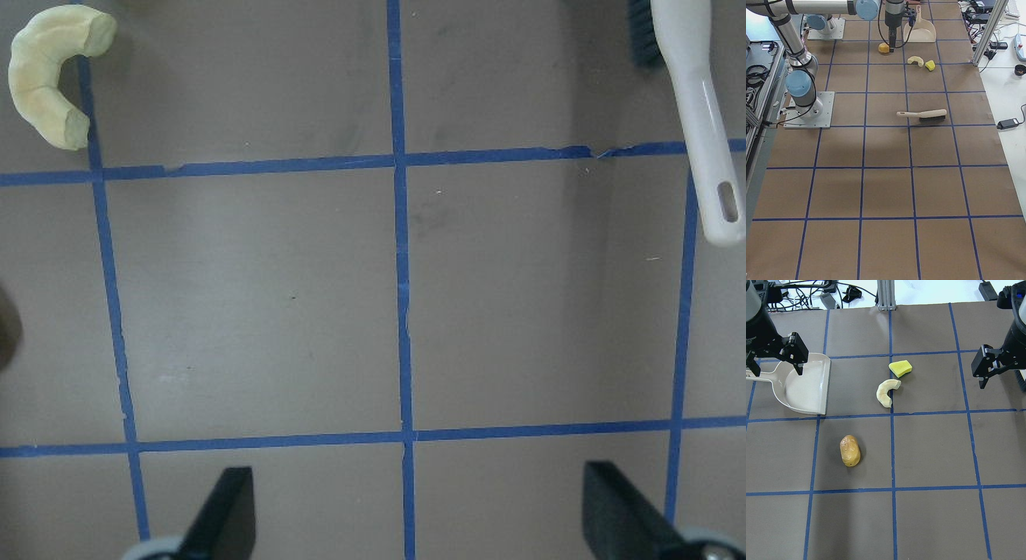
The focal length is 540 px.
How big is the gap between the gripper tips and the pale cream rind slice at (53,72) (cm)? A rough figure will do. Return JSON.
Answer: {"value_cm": 41}
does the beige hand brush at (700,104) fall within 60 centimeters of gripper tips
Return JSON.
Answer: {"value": true}
